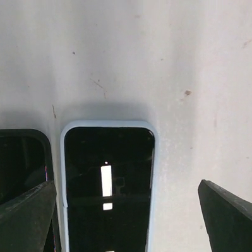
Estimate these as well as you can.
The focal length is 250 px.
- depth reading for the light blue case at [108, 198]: 20 cm
